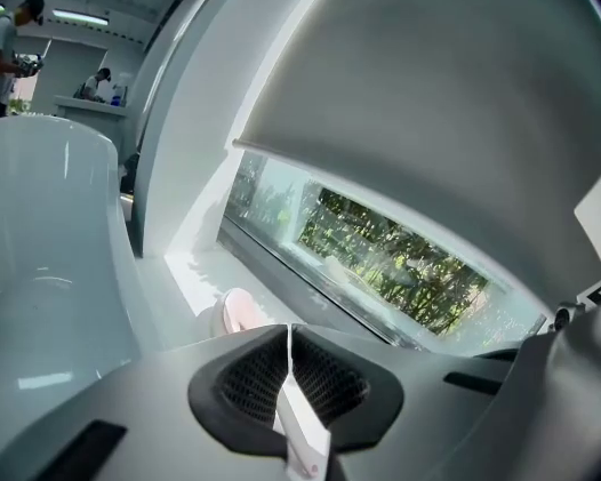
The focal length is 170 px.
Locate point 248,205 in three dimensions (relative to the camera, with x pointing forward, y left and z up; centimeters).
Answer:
(76.4, 23.8, 16.4)

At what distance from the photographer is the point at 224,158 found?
366 millimetres

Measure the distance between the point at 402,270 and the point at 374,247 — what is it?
5.60 inches

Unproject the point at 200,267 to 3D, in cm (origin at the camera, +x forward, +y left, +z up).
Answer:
(39.2, 25.1, -6.9)

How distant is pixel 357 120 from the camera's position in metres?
0.223

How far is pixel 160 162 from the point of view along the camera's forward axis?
26.0 centimetres

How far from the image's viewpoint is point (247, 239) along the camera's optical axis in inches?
21.58

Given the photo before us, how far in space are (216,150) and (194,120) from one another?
0.269 feet

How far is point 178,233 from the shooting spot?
368 millimetres

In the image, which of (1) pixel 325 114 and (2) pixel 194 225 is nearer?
(1) pixel 325 114

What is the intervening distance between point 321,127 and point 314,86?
10.3 centimetres

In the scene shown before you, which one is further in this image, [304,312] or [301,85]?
[304,312]

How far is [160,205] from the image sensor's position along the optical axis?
300 mm

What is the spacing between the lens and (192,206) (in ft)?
1.197

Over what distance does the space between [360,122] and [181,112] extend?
12.60 inches

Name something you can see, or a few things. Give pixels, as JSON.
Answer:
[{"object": "long low window", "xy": [406, 258]}]

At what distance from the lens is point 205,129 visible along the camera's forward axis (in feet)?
0.966

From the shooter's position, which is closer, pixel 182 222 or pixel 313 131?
pixel 313 131
